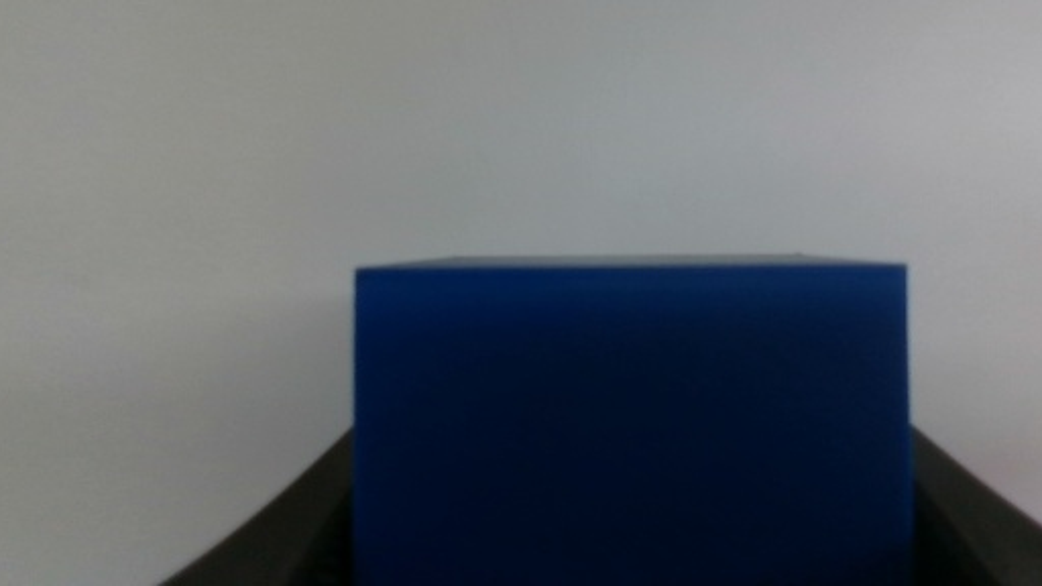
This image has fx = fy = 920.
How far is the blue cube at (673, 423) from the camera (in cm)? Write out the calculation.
Physical size ≈ 5.2 cm
Edge pixels: (355, 423), (908, 423)
Size in pixels = 908 - 355 = 553 px
Depth = focal length × physical size / size in pixels = 920 × 5.2 / 553 = 8.7 cm
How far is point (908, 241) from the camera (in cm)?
18.3
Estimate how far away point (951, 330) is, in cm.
18.2
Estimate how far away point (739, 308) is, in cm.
8.6
